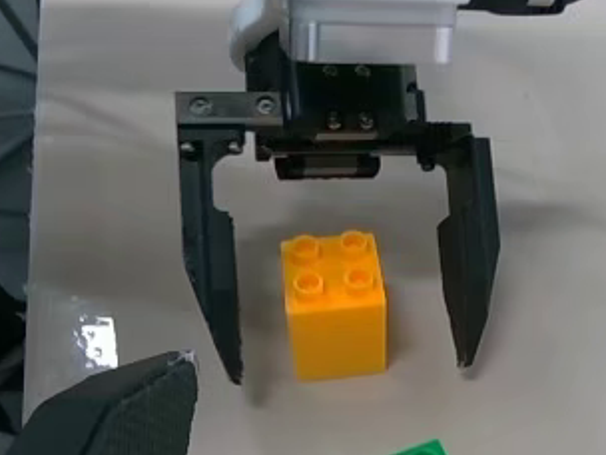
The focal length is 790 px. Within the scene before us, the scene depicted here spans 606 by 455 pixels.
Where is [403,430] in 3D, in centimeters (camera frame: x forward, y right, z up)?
(23.6, 3.1, -6.2)

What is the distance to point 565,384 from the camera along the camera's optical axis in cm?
24.1

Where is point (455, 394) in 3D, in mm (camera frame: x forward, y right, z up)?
(243, 48, -53)

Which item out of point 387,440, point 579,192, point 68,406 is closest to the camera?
point 68,406

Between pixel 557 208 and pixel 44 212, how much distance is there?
19.8 centimetres

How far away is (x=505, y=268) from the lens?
277mm

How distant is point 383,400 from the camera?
244 mm

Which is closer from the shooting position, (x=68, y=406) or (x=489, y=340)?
(x=68, y=406)

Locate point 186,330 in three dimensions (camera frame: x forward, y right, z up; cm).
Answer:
(27.1, -3.9, -3.5)

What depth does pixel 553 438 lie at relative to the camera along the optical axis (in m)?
0.228

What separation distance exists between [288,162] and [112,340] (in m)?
0.084

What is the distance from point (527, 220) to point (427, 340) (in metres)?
0.068

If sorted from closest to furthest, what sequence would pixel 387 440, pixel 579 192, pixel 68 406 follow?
pixel 68 406, pixel 387 440, pixel 579 192

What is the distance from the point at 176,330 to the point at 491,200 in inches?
4.48

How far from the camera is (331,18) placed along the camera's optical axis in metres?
0.194

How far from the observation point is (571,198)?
300 mm

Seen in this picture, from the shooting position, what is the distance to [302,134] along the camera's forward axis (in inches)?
9.67

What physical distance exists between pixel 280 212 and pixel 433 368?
90mm

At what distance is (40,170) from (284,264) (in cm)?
14.0

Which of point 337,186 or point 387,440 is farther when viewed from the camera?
point 337,186

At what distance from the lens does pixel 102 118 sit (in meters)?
0.357

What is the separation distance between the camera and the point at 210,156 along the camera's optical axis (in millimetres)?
246
